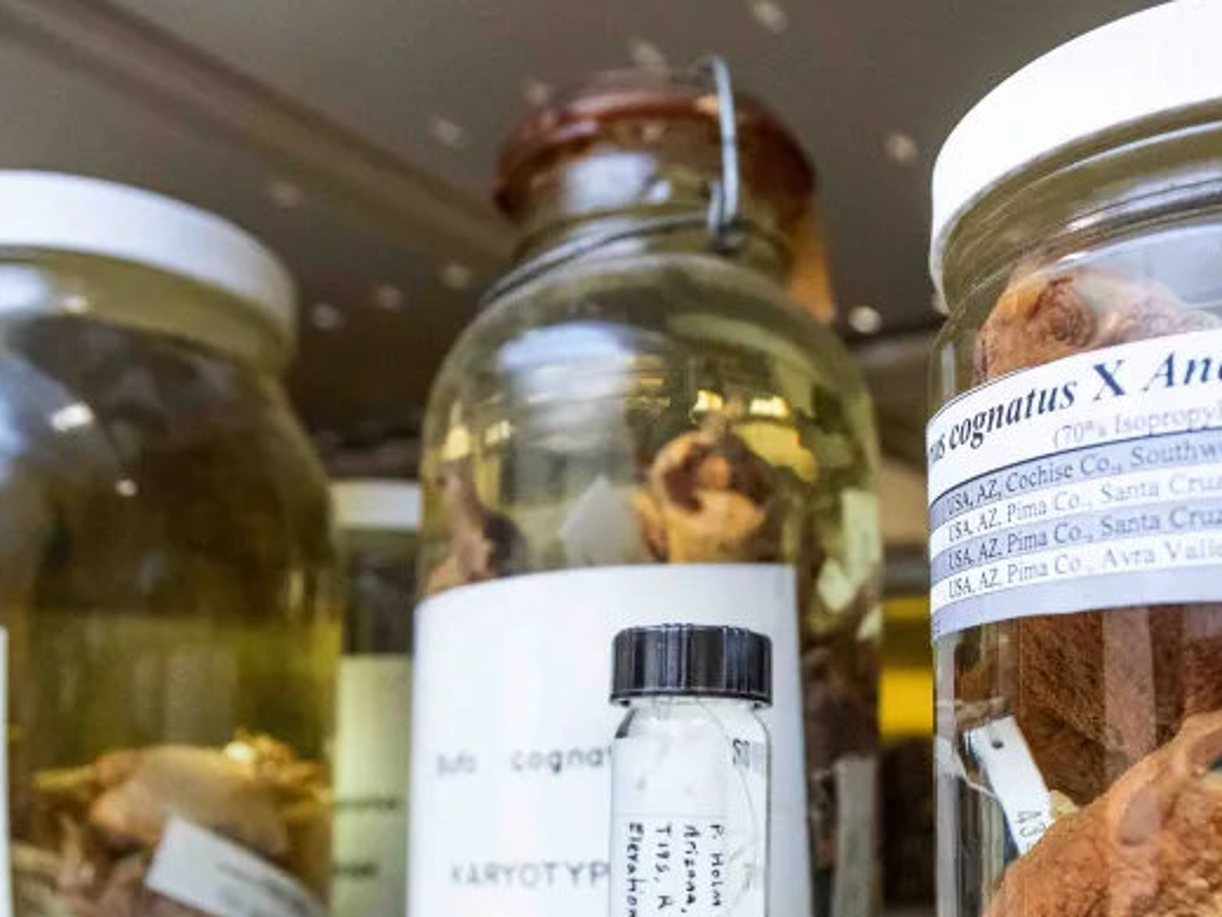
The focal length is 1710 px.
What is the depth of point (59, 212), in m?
0.429
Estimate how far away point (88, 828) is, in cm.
39.9
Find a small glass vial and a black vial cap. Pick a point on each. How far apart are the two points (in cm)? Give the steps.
Small glass vial: pixel (687, 882), depth ≈ 27.6 cm
Black vial cap: pixel (687, 664), depth ≈ 27.2 cm
Offset in the image plane ≈ 3.5 cm
Depth offset = 27.6 − 27.2 = 0.4 cm
Straight-line distance = √(offset in the image plane² + depth offset²) = √(3.5² + 0.4²) = 3.5 cm
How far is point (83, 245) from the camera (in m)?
0.429
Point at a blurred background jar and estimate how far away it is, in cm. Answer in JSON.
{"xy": [619, 523], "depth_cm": 33.1}
